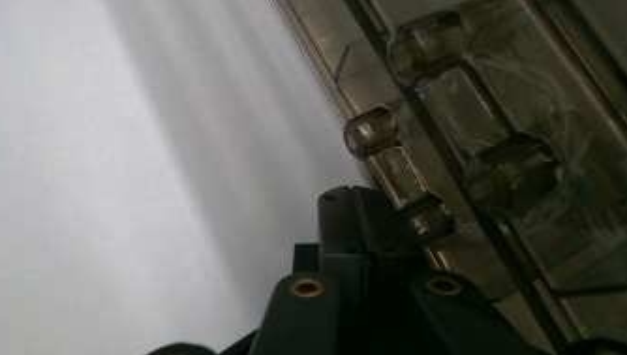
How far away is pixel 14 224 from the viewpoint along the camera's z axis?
0.100m

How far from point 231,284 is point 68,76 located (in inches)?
2.92

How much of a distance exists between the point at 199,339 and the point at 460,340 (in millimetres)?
68

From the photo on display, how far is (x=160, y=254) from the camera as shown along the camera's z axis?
0.340ft

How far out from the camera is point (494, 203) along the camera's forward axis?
0.064 m

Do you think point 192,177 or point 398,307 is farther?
point 192,177

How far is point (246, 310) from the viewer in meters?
0.102

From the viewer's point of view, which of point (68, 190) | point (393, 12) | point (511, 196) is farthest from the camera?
point (68, 190)

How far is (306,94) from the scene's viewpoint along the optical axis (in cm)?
12.5

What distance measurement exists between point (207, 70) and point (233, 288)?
0.064 metres

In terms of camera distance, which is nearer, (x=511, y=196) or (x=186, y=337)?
(x=511, y=196)

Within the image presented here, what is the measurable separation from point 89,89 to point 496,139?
10.6 cm

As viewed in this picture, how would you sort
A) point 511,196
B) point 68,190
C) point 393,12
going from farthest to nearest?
1. point 68,190
2. point 393,12
3. point 511,196

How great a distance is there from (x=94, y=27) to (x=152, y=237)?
0.217 feet

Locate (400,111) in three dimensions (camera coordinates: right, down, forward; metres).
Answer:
(0.020, -0.015, 0.095)

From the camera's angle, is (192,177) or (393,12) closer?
(393,12)

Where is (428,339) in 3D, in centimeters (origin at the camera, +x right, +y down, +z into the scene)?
(1.7, 2.4, 5.9)

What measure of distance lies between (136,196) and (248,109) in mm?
39

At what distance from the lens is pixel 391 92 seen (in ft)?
0.313

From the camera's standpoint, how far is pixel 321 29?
113 millimetres

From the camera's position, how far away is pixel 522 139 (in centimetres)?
6.4

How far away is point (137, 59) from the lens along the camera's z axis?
0.394 feet

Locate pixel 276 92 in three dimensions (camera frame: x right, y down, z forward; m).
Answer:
(-0.011, -0.025, 0.124)
